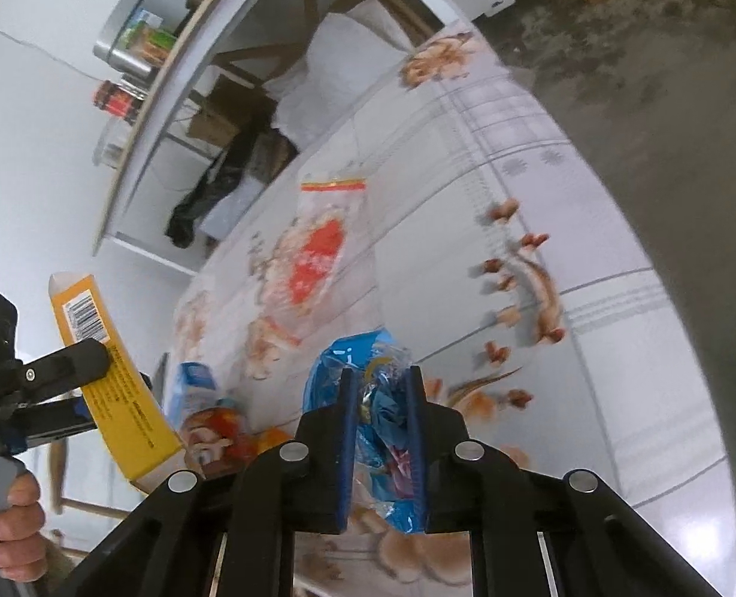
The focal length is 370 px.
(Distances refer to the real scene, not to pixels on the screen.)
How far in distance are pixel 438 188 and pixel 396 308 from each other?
0.271 feet

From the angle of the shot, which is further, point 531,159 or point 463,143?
point 463,143

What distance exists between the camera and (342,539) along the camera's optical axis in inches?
7.38

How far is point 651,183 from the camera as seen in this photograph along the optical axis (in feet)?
1.70

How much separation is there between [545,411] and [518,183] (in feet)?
0.41

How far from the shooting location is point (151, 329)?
4.798 feet

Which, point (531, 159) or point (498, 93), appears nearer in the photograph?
point (531, 159)

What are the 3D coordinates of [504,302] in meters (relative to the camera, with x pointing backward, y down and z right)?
(-0.165, 0.002, 0.064)

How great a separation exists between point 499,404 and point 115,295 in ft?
5.62

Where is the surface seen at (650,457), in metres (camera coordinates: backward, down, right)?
(-0.100, 0.062, 0.107)

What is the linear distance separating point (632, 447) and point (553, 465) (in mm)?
33

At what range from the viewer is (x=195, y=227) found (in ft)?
3.77

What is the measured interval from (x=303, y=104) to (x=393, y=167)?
934 millimetres

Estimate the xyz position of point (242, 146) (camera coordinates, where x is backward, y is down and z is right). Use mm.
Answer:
(-1036, -469, -394)

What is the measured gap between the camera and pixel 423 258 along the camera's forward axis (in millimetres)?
216

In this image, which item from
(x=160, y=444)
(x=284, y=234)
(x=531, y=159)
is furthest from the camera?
(x=284, y=234)

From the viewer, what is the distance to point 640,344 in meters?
0.12

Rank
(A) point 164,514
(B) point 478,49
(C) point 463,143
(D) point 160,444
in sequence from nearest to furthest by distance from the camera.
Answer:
1. (A) point 164,514
2. (D) point 160,444
3. (C) point 463,143
4. (B) point 478,49

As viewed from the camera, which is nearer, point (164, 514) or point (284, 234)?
point (164, 514)

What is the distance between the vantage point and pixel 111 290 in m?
1.37

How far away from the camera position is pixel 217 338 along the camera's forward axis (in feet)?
1.45

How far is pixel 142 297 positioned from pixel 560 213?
172.2 cm

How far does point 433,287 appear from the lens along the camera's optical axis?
0.664 ft
